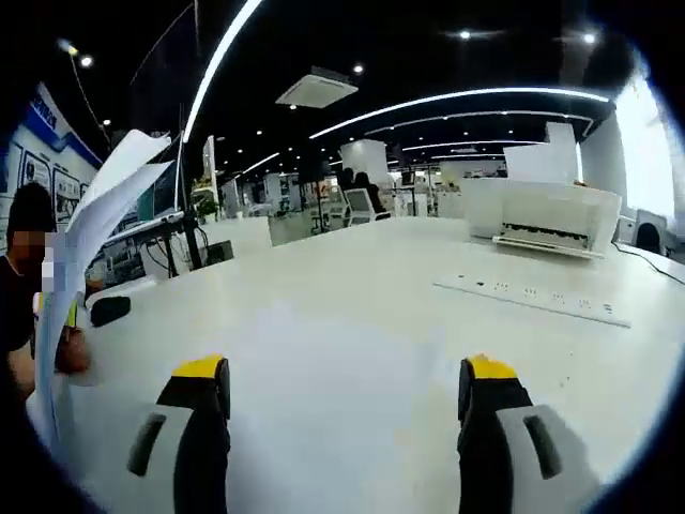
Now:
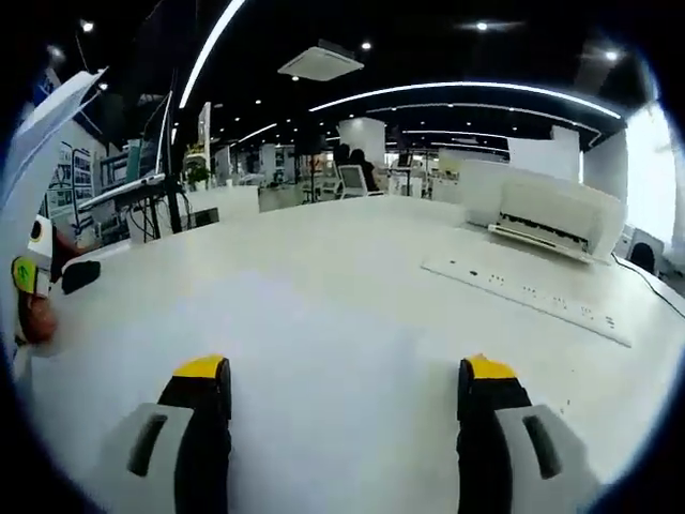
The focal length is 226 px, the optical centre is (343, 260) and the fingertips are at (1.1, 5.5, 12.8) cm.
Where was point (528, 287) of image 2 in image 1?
[530, 289]
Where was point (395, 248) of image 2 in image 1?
[408, 270]
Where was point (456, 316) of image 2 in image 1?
[466, 323]
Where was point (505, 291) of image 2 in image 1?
[510, 296]
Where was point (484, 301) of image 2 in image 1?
[492, 308]
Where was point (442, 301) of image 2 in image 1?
[453, 312]
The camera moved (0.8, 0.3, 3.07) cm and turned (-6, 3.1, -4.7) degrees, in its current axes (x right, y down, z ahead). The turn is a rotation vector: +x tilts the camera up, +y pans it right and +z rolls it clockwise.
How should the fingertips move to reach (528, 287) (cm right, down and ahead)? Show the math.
In image 1: (530, 289)
Lens distortion: too large to triangulate
Depth by eye ≈ 19.1 cm
Right of the camera ≈ 20.9 cm
Down from the camera ≈ 3.1 cm
From the fingertips = (right, down, depth) - fingertips = (20.9, 3.1, 19.1) - (1.1, 5.5, 12.8) = (19.8, -2.4, 6.3) cm
Between the fingers? no
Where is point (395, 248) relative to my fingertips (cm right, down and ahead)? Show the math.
In image 1: (408, 270)
Lens distortion: small
Corrected for the turn = (408, 270) rotated by (6, -3.1, 4.7) degrees = (395, 251)
Parallax in y = 251 - 248 = 3 px, too small to triangulate
Depth by eye ≈ 30.4 cm
Right of the camera = (x - centre x) * depth / focal length = (395 - 343) * 30.4 / 226 = 7.0 cm
Down from the camera = (y - centre y) * depth / focal length = (248 - 260) * 30.4 / 226 = -1.6 cm
From the fingertips = (right, down, depth) - fingertips = (7.0, -1.6, 30.4) - (1.1, 5.5, 12.8) = (5.9, -7.1, 17.6) cm
Between the fingers? no
